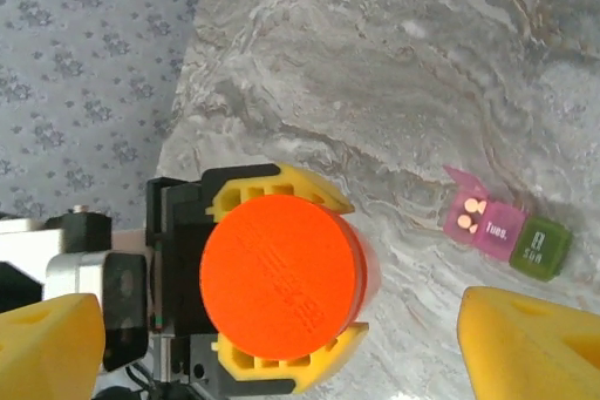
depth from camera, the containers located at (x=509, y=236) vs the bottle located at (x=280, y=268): farther
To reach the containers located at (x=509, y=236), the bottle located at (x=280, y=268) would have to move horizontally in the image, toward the right.
